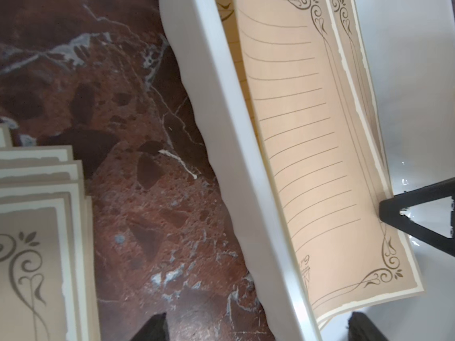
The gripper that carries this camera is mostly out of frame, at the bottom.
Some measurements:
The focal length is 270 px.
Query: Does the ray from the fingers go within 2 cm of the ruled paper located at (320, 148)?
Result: nope
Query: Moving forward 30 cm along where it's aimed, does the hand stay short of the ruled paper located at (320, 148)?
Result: nope
